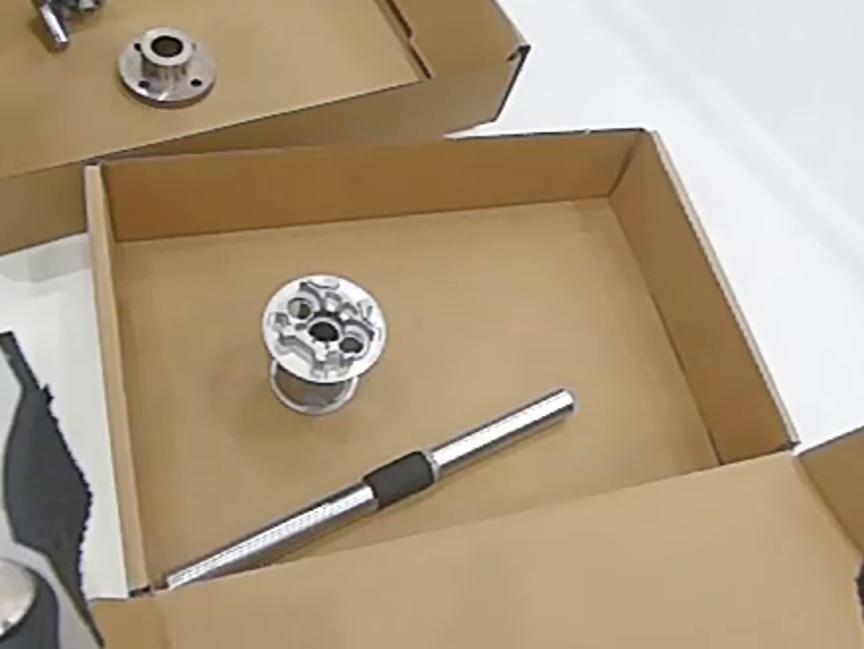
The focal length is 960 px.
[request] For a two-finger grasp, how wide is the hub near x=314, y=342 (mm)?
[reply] 54 millimetres
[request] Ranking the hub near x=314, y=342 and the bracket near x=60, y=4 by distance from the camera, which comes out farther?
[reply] the bracket
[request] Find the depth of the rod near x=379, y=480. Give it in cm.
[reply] 45.3 centimetres
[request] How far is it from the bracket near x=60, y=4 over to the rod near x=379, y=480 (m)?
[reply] 0.330 metres
